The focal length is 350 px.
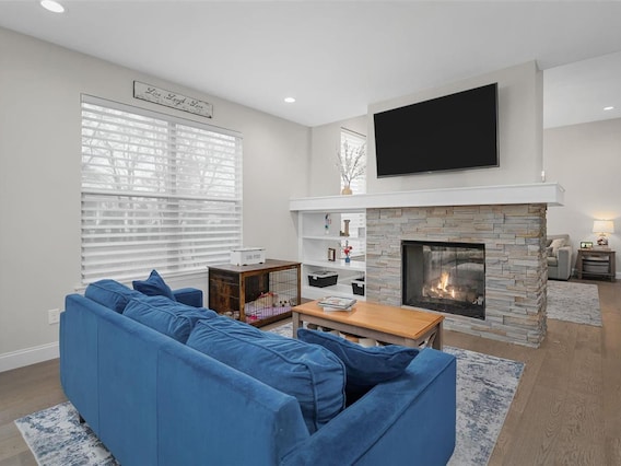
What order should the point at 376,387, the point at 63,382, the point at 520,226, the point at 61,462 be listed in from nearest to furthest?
the point at 376,387 < the point at 61,462 < the point at 63,382 < the point at 520,226

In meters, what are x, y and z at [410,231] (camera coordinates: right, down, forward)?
(1.10, -0.02, 3.89)

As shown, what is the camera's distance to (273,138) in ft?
15.7

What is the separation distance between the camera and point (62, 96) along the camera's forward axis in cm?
294

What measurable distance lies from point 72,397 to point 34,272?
132 cm

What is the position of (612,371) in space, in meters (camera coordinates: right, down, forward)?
(2.22, 1.01, 2.58)

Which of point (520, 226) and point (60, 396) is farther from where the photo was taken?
point (520, 226)

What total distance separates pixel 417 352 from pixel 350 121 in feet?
15.4

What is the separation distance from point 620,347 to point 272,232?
376 centimetres

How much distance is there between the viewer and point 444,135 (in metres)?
3.60

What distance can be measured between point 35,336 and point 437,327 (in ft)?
10.2

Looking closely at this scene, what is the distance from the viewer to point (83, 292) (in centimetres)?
304

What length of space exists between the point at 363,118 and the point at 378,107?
4.35 ft

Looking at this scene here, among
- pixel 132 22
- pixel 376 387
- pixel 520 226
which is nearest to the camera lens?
pixel 376 387

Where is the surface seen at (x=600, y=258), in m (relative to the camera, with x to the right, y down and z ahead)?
(5.02, 0.44, 6.08)

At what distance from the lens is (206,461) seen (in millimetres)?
1011

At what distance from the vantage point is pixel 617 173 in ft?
20.0

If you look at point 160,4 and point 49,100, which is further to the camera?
point 49,100

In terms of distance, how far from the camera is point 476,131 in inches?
134

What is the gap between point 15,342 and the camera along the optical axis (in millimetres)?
2727

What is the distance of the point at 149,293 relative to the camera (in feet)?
7.69

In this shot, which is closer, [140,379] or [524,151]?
[140,379]

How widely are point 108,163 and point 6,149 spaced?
0.72m
